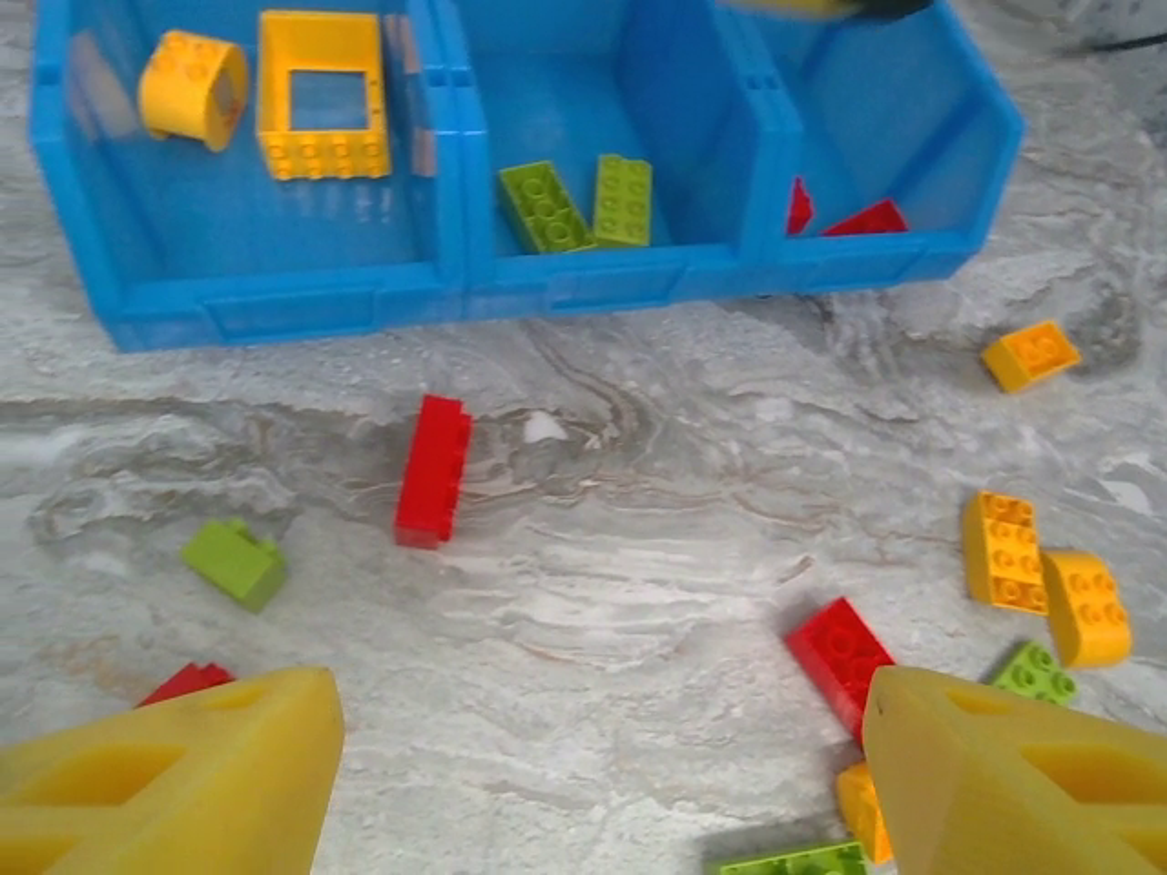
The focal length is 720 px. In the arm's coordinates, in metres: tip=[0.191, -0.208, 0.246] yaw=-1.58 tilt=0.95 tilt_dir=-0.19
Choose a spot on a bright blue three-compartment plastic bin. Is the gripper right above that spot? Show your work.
Bright blue three-compartment plastic bin: at (196, 250)
Spot straight below the gripper: (466, 775)
Gap right in the image ≈ -0.158 m
Gap up in the image ≈ 0.241 m
Image right, in the arm's axes = (cos(yaw), sin(yaw)) = (cos(-1.58), sin(-1.58)) = (-0.009, -1.000)
Image up, in the arm's axes = (-sin(yaw), cos(yaw)) = (1.000, -0.009)
Move = gap right × image right + gap up × image up = -0.158 × (-0.009, -1.000) + 0.241 × (1.000, -0.009) = (0.242, 0.156) m
Goal = tip + move = (0.191, -0.208) + (0.242, 0.156) = (0.433, -0.052) m
Length of the move = √(0.242² + 0.156²) = 0.288 m
Lined up (within 0.02 m)? 0.288 ≥ 0.02, so no
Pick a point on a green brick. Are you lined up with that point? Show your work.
Green brick: at (544, 217)
Spot straight below the gripper: (466, 775)
Gap right in the image ≈ 0.017 m
Gap up in the image ≈ 0.277 m
Image right, in the arm's axes = (cos(yaw), sin(yaw)) = (cos(-1.58), sin(-1.58)) = (-0.009, -1.000)
Image up, in the arm's axes = (-sin(yaw), cos(yaw)) = (1.000, -0.009)
Move = gap right × image right + gap up × image up = 0.017 × (-0.009, -1.000) + 0.277 × (1.000, -0.009) = (0.277, -0.019) m
Goal = tip + move = (0.191, -0.208) + (0.277, -0.019) = (0.468, -0.227) m
Length of the move = √(0.277² + (-0.019)²) = 0.278 m
Lined up (within 0.02 m)? 0.278 ≥ 0.02, so no
